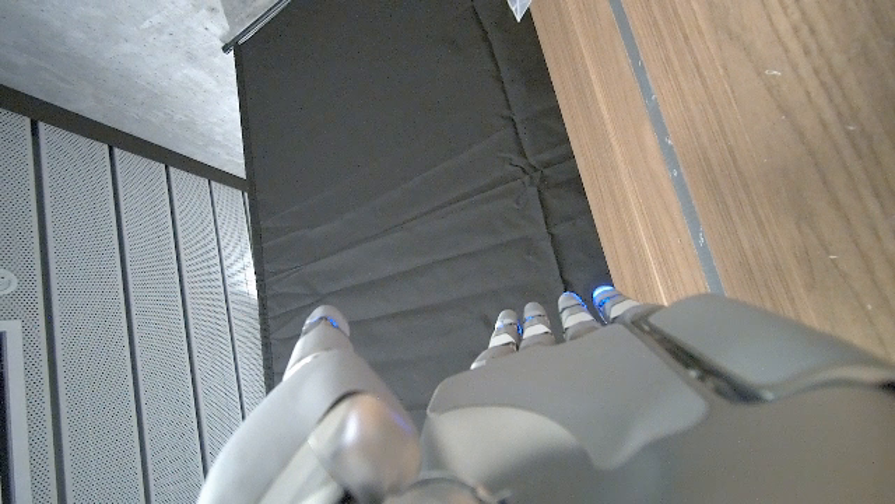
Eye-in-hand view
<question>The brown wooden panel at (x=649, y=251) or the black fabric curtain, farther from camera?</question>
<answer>the black fabric curtain</answer>
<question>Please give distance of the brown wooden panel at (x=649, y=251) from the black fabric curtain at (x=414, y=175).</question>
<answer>roughly 52.1 cm</answer>
